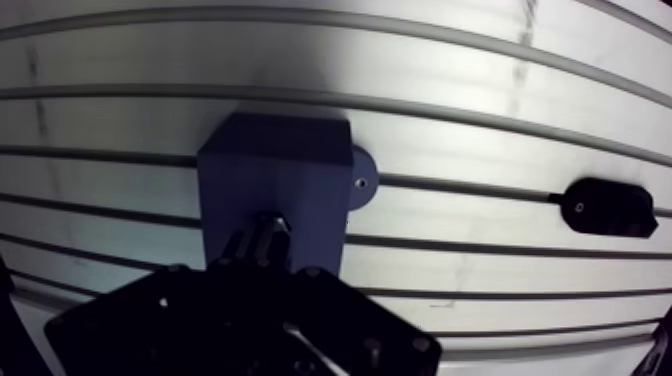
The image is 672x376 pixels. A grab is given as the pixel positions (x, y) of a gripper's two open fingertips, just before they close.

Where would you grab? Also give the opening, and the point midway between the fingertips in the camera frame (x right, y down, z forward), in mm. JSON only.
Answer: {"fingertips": [[599, 244], [627, 164]], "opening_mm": 76, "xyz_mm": [229, 7, 250]}

